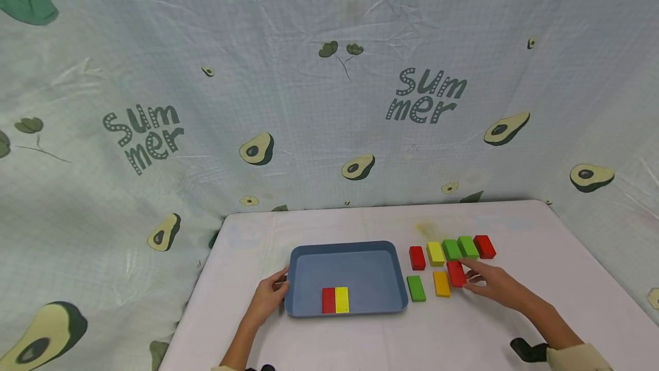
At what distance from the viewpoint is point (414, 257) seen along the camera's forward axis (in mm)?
621

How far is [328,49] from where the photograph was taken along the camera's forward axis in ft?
1.549

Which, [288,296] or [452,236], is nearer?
[288,296]

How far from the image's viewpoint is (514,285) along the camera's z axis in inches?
17.95

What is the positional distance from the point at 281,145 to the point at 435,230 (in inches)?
19.16

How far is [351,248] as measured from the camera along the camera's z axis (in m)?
0.659

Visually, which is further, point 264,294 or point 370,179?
point 370,179

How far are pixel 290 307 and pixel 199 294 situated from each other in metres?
0.230

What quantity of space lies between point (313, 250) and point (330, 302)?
5.92 inches

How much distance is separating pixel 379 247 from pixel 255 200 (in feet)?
1.298

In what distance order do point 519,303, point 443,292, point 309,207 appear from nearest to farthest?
point 519,303 → point 443,292 → point 309,207

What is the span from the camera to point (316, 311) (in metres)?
0.546

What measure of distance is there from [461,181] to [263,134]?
1.902 ft

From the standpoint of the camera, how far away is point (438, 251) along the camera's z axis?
0.623 metres

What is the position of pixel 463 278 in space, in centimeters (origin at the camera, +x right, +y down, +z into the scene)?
(29.0, 22.6, 54.4)

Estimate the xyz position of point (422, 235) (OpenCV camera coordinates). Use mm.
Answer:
(245, 149, 671)

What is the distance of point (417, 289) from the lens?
0.566m

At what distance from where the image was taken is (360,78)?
20.15 inches

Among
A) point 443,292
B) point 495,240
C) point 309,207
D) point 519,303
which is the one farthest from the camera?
point 309,207

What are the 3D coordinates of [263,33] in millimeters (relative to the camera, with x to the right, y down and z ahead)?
(-121, -301, 437)

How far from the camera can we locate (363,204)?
78.7 centimetres

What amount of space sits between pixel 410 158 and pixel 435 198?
208 mm

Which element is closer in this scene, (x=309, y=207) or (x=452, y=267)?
(x=452, y=267)
